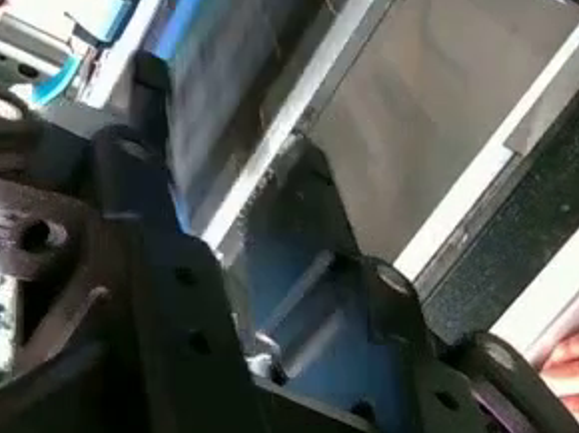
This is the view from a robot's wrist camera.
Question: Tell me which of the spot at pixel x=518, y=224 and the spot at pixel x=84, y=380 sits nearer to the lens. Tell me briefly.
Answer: It looks like the spot at pixel x=84, y=380 is nearer.

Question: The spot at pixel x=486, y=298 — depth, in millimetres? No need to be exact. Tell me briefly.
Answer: Roughly 187 millimeters from the viewpoint.

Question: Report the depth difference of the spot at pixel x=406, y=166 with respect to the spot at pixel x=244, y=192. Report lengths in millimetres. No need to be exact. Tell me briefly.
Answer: Just about 67 millimeters.

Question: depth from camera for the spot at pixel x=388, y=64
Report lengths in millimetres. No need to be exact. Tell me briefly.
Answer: 298 millimeters, roughly.

